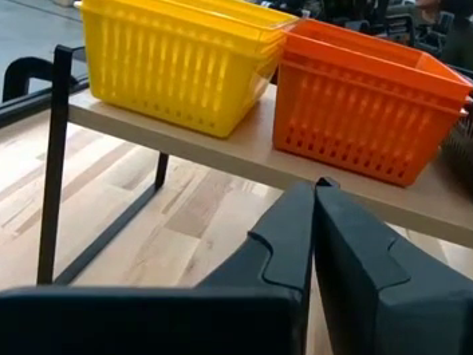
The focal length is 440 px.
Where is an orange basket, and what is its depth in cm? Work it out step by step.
Position in the image: (370, 97)
Endpoints: (279, 79), (449, 130)
Size in pixels = √((449 - 279)² + (130 - 79)²) = 177 px
True size ≈ 10.1 cm
Distance = focal length × true size / size in pixels = 440 × 10.1 / 177 = 25.1 cm
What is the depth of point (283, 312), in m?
0.035
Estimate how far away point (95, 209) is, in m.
0.418
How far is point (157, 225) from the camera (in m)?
0.422
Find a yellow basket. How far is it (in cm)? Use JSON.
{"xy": [185, 43], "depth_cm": 24.4}
